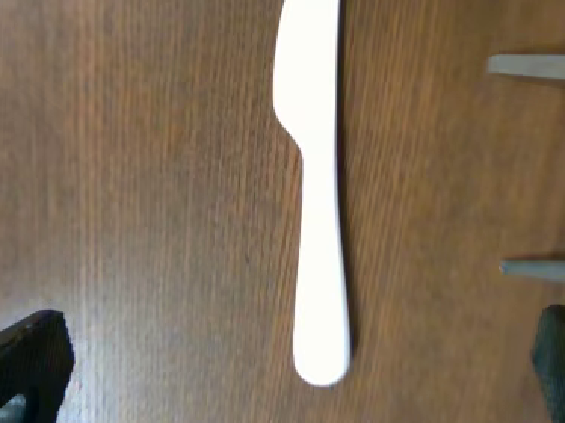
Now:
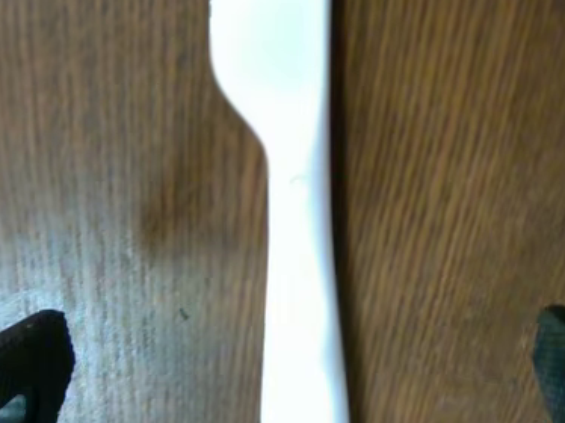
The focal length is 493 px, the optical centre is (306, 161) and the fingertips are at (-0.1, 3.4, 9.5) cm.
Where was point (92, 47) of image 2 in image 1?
[206, 96]
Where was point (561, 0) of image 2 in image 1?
[455, 72]
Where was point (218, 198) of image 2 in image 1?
[271, 182]
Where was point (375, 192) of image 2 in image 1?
[362, 178]
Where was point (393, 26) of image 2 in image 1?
[369, 84]
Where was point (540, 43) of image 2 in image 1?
[447, 93]
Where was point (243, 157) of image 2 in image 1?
[287, 157]
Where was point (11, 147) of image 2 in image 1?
[151, 154]
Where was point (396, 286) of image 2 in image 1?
[376, 238]
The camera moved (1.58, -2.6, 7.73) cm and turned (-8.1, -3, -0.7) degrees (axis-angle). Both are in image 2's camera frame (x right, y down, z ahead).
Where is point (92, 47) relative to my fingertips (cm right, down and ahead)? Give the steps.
In image 1: (206, 96)
Lens distortion: small
Without the rotation = (206, 96) rotated by (8.1, 3, 0.7) degrees = (231, 23)
Parallax in x = 231 - 92 = 139 px
Pixels from centre = 231 - 306 = -75 px
Depth = (focal length * move right - pixels from centre * move ahead) / parallax = (493 * 1.58 - (-75) * 7.73) / 139 = (778.94 - (-579.75)) / 139 = 1358.69 / 139 = 9.8 cm
Right of the camera = (x - centre x) * depth / focal length = (92 - 306) * 9.8 / 493 = -4.3 cm
Down from the camera = (y - centre y) * depth / focal length = (47 - 161) * 9.8 / 493 = -2.3 cm
Offset = (right, down, depth) - fingertips = (-4.3, -2.3, 9.8) - (-0.1, 3.4, 9.5) = (-4.2, -5.7, 0.3) cm
Between the fingers? no
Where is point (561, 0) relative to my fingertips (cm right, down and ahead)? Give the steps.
In image 1: (455, 72)
Lens distortion: small
Without the rotation = (455, 72) rotated by (8.1, 3, 0.7) degrees = (491, -3)
Parallax in x = 491 - 561 = -70 px
Pixels from centre = 491 - 306 = 185 px
Depth = (focal length * move right - pixels from centre * move ahead) / parallax = (493 * 1.58 - 185 * 7.73) / (-70) = (778.94 - 1430.05) / (-70) = -651.11 / (-70) = 9.3 cm
Right of the camera = (x - centre x) * depth / focal length = (561 - 306) * 9.3 / 493 = 4.8 cm
Down from the camera = (y - centre y) * depth / focal length = (0 - 161) * 9.3 / 493 = -3.0 cm
Offset = (right, down, depth) - fingertips = (4.8, -3.0, 9.3) - (-0.1, 3.4, 9.5) = (4.9, -6.4, -0.2) cm
Between the fingers? no
